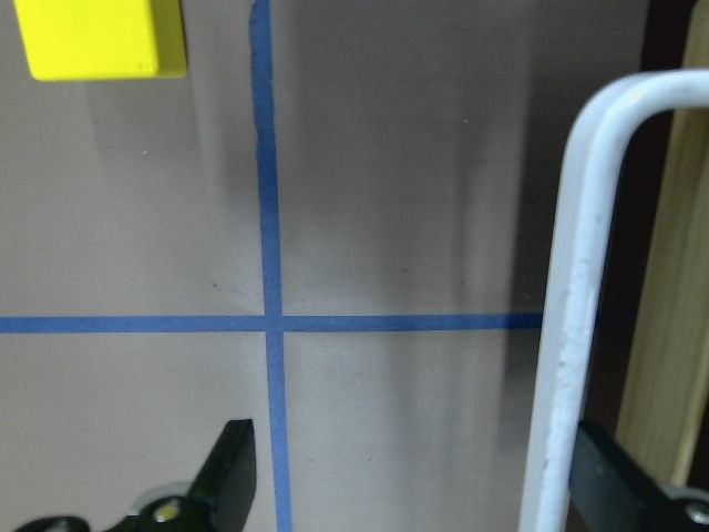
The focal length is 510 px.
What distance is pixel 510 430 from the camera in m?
0.32

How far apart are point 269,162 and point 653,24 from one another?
7.84 inches

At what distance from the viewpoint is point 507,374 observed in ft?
1.00

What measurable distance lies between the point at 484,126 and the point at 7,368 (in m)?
0.29

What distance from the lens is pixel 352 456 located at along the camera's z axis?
1.049 ft

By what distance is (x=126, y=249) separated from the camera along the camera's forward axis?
271 mm

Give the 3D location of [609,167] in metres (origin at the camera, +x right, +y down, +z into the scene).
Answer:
(0.062, -0.025, 0.126)

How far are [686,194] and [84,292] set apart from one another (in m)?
0.28

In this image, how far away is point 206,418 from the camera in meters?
0.30

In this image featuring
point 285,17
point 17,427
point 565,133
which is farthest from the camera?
point 17,427

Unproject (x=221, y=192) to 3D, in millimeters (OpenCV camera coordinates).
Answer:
(-70, -39, 263)

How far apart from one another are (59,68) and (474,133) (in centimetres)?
18.5

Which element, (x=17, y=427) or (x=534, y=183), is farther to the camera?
(x=17, y=427)

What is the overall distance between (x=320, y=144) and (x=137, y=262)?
0.12 m

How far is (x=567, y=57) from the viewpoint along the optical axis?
25.1cm

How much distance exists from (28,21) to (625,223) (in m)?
0.29

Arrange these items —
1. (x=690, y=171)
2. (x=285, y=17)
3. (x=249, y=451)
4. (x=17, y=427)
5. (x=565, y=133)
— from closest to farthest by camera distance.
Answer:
(x=249, y=451) → (x=690, y=171) → (x=285, y=17) → (x=565, y=133) → (x=17, y=427)

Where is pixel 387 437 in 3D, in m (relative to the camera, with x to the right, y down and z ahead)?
(0.018, 0.104, 0.316)

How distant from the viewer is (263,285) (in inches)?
11.03

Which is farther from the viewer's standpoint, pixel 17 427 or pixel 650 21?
pixel 17 427

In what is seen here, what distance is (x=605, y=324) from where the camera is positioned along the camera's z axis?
0.30 m

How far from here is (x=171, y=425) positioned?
12.01 inches

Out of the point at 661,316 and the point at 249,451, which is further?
the point at 661,316
